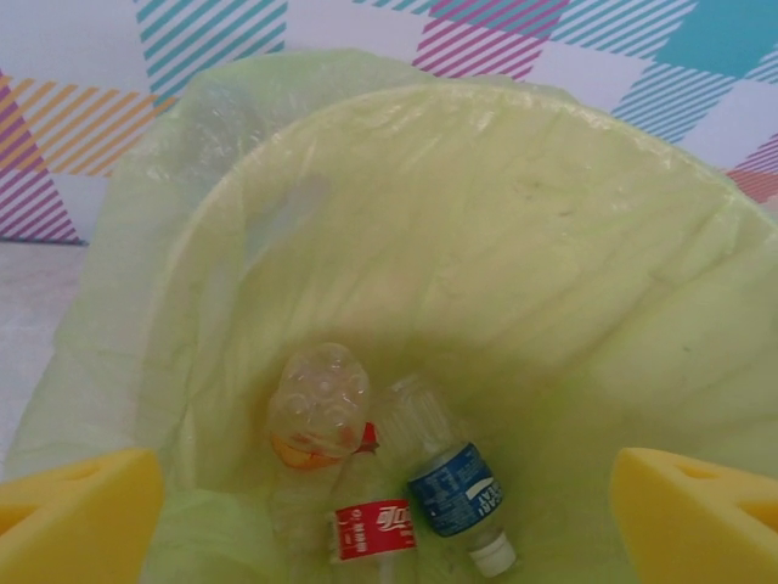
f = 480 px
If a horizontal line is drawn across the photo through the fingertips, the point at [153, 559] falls below it.
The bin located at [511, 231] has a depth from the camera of 27 cm.
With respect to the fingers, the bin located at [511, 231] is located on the right.
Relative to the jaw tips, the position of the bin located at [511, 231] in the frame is higher.
